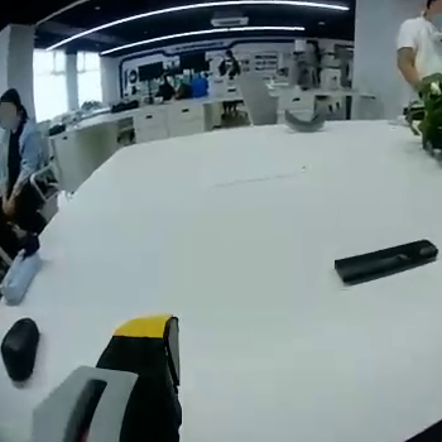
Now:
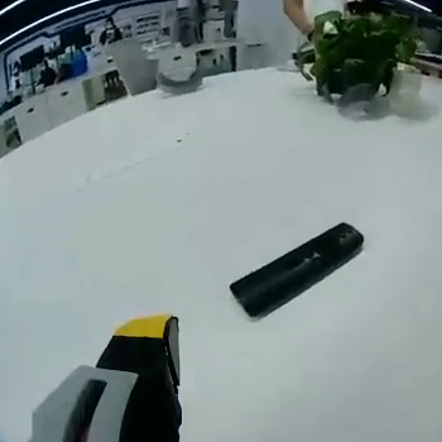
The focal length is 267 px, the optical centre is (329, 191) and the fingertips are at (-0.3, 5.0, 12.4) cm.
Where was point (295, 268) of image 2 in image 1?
[384, 260]
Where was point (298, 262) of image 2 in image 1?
[387, 256]
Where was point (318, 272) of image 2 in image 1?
[400, 266]
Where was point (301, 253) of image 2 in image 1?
[390, 251]
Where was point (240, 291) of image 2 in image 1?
[343, 265]
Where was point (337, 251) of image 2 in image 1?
[417, 257]
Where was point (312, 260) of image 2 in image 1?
[397, 258]
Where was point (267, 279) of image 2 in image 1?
[363, 262]
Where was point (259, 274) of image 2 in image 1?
[359, 258]
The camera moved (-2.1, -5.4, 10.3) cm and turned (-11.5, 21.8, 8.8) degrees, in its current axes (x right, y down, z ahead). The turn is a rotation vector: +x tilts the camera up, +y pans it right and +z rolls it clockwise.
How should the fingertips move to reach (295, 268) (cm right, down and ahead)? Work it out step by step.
Match in image 1: (384, 260)
Lens distortion: small
With the camera's turn undone = (384, 260) rotated by (11.5, -21.8, -8.8) degrees = (287, 203)
Shift in y = 203 - 268 = -65 px
Pixels from centre = 203 - 191 = 12 px
Depth = (focal length * move down - pixels from centre * move ahead) / shift = (267 * (-5.4) - 12 * 10.3) / (-65) = (-1441.8 - 123.6) / (-65) = -1565.4 / (-65) = 24.1 cm
Right of the camera: about -3.1 cm
Down from the camera: about 7.1 cm
From the fingertips = (right, down, depth) - fingertips = (-3.1, 7.1, 24.1) - (-0.3, 5.0, 12.4) = (-2.8, 2.1, 11.7) cm
Between the fingers? no
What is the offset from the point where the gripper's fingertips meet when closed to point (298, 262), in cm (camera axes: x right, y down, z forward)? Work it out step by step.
Match in image 1: (387, 256)
Lens distortion: small
With the camera's turn undone = (387, 256) rotated by (11.5, -21.8, -8.8) degrees = (289, 199)
Shift in y = 199 - 262 = -63 px
Pixels from centre = 199 - 191 = 8 px
Depth = (focal length * move down - pixels from centre * move ahead) / shift = (267 * (-5.4) - 8 * 10.3) / (-63) = (-1441.8 - 82.4) / (-63) = -1524.2 / (-63) = 24.2 cm
Right of the camera = (x - centre x) * depth / focal length = (298 - 329) * 24.2 / 267 = -2.8 cm
Down from the camera = (y - centre y) * depth / focal length = (262 - 191) * 24.2 / 267 = 6.4 cm
From the fingertips = (right, down, depth) - fingertips = (-2.8, 6.4, 24.2) - (-0.3, 5.0, 12.4) = (-2.5, 1.4, 11.8) cm
Between the fingers? no
